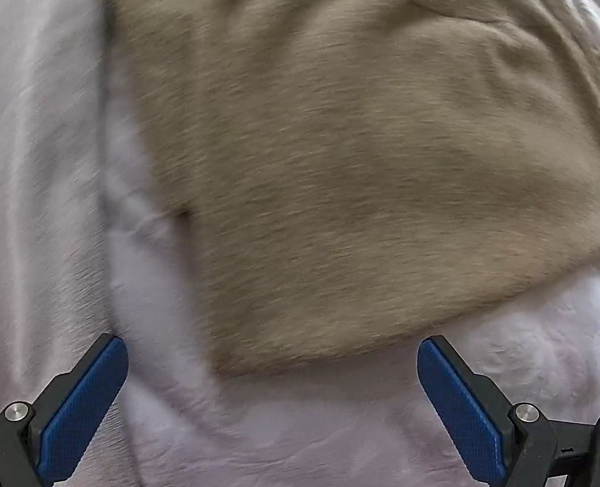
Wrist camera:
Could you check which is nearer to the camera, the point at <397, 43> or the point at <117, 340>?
The point at <117, 340>.
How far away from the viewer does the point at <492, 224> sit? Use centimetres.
Approximately 16.2 centimetres.
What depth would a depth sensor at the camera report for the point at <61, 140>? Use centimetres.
Approximately 12.7 centimetres.
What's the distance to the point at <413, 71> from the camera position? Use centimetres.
Approximately 16.1 centimetres.
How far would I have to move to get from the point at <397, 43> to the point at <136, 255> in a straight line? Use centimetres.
Approximately 16.6 centimetres.
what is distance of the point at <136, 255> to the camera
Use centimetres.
Approximately 13.4 centimetres.
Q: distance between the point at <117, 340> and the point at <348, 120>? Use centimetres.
Approximately 12.7 centimetres.
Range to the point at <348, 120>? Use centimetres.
Approximately 14.9 centimetres.
